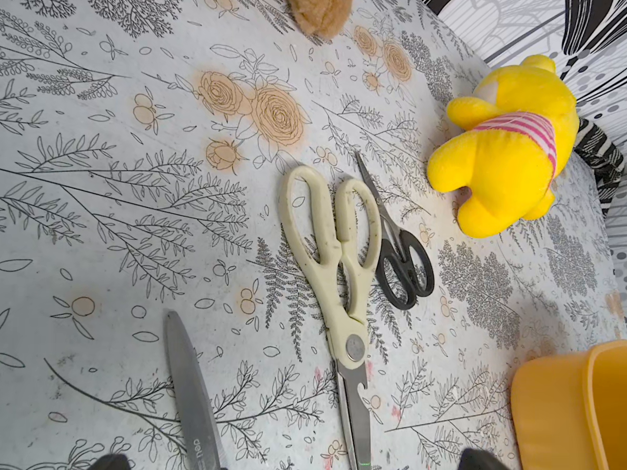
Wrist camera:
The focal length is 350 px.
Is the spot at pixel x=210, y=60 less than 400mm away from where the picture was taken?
Yep
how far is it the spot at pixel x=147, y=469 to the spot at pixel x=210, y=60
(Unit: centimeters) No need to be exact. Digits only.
21
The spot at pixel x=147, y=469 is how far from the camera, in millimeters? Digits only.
141
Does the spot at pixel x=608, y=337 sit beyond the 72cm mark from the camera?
Nope
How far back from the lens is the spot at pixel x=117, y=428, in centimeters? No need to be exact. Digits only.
14
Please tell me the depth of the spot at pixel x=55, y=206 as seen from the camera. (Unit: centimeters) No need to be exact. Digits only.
15
